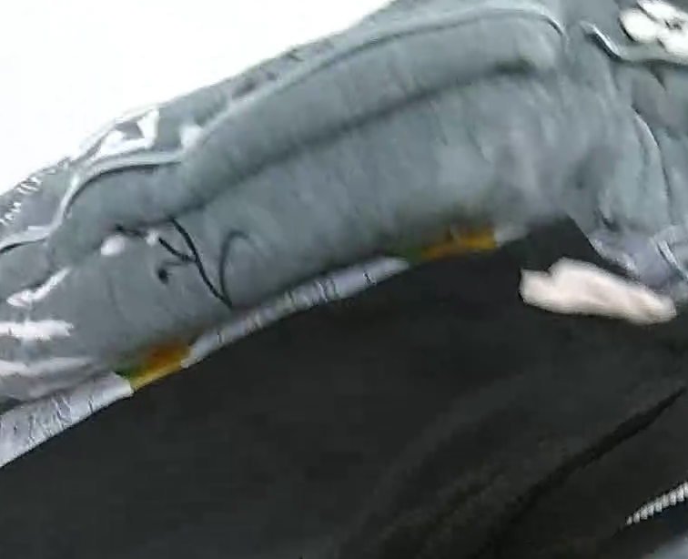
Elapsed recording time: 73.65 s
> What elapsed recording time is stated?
The stated elapsed recording time is 73.65 s.
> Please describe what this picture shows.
The picture shows a blurry close-up of a bulky grey item, apparently of fabric, with dark and white markings and a pale edge bearing yellow-orange patches, next to a black area and a bright white background.
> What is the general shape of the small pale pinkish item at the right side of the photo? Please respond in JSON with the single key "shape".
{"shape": "elongated"}
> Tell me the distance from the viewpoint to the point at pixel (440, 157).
The point at pixel (440, 157) sits about 345mm away.
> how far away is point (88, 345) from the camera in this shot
Maybe 396mm.
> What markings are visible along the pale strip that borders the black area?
The pale strip bears yellow-orange patches with touches of green.
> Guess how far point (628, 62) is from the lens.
Approximately 341mm.
